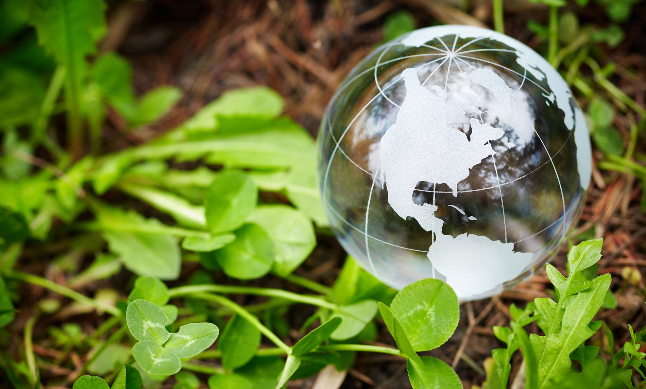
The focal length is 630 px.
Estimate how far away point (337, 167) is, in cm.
15.0
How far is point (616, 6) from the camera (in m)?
0.208
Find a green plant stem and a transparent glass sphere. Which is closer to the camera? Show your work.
Green plant stem: at (249, 291), depth ≈ 17.0 cm
Transparent glass sphere: at (453, 159), depth ≈ 13.4 cm
Compare the depths: 13.4 < 17.0
Closer: transparent glass sphere
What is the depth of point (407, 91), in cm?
14.2
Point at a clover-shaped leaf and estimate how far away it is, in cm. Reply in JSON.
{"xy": [427, 313], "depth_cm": 14.0}
